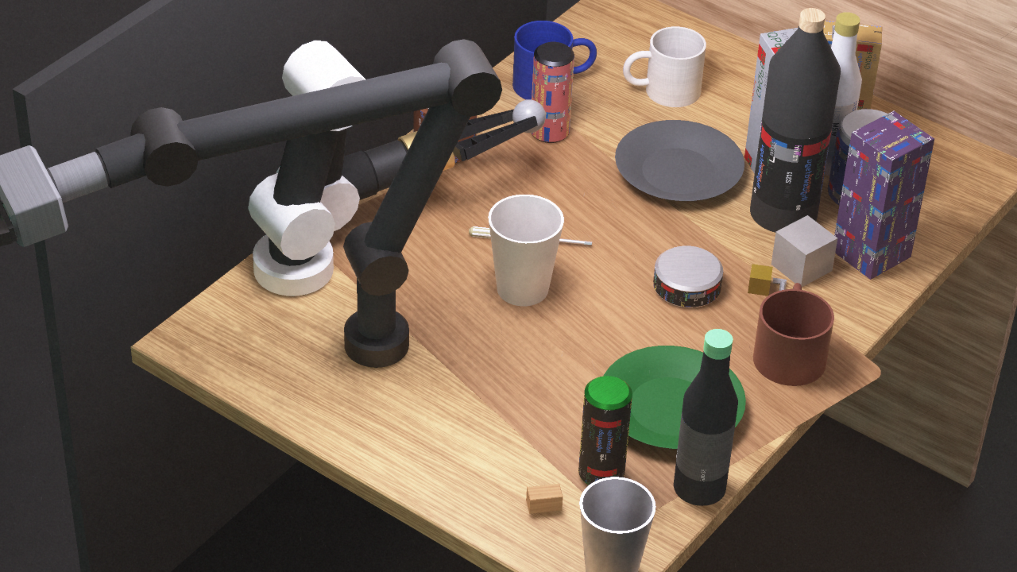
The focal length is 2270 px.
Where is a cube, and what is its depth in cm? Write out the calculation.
Location: (804, 251)
Edge pixels: (778, 231), (830, 271)
Apparent size = √((830 - 778)² + (271 - 231)²) = 66 px
Real size ≈ 8.6 cm
Distance from the camera = focal length · real size / apparent size = 2270 · 8.6 / 66 = 295.8 cm
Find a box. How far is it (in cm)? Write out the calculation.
Location: (882, 194)
Edge pixels: (865, 275), (897, 112)
Apparent size = √((897 - 865)² + (275 - 112)²) = 166 px
Real size ≈ 21.1 cm
Distance from the camera = focal length · real size / apparent size = 2270 · 21.1 / 166 = 288.5 cm
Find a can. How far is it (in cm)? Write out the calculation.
Location: (688, 276)
Edge pixels: (654, 273), (721, 280)
Apparent size = √((721 - 654)² + (280 - 273)²) = 67 px
Real size ≈ 8.4 cm
Distance from the camera = focal length · real size / apparent size = 2270 · 8.4 / 67 = 284.6 cm
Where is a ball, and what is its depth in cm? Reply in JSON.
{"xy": [528, 112], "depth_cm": 289.1}
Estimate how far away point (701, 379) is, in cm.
245.9
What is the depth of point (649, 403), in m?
2.675
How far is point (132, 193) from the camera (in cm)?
280.1
